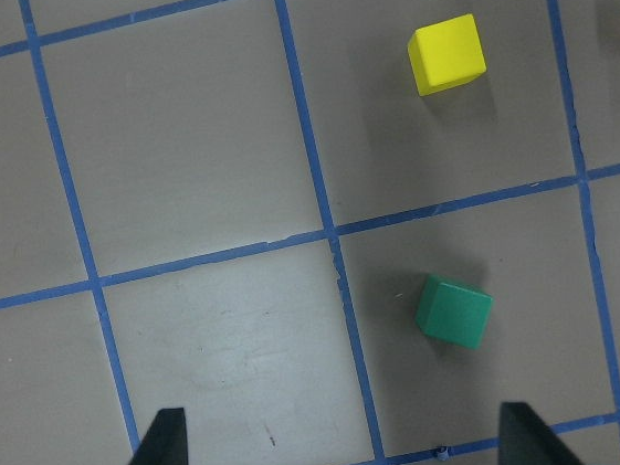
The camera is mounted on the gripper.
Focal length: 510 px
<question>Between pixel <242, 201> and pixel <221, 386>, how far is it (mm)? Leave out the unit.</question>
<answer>186</answer>
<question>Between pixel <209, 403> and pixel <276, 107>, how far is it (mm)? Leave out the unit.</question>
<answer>301</answer>
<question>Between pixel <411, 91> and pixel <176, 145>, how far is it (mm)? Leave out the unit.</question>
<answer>229</answer>
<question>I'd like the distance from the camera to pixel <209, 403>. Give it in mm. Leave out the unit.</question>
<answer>513</answer>
